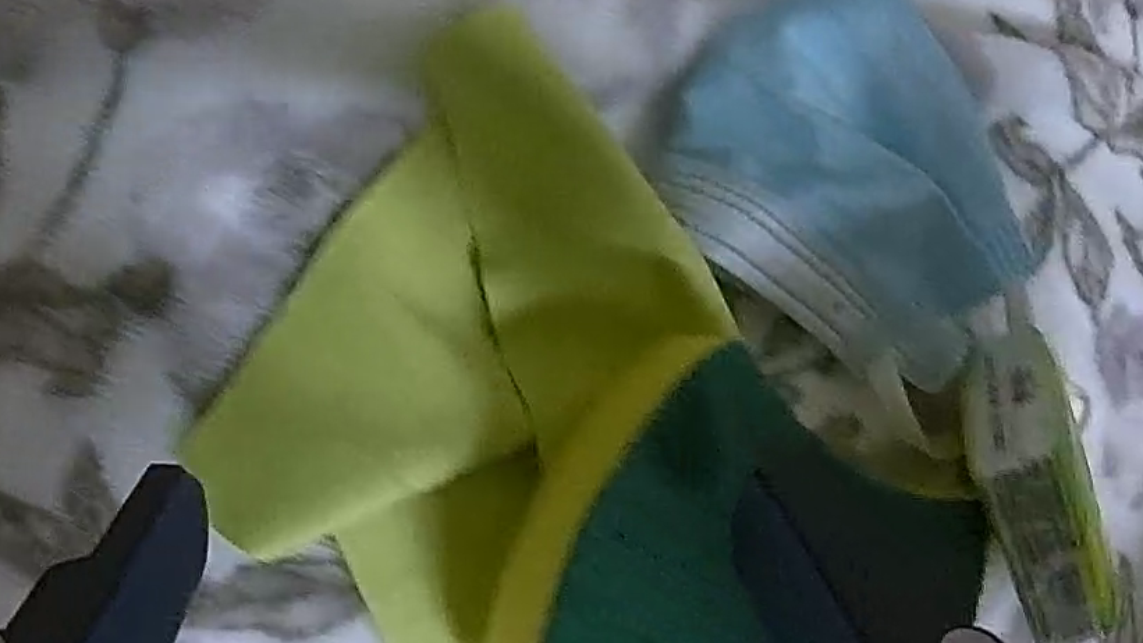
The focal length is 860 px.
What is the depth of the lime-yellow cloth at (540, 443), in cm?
15.8
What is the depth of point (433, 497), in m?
0.15
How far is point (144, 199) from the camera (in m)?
0.15
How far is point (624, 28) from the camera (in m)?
0.16
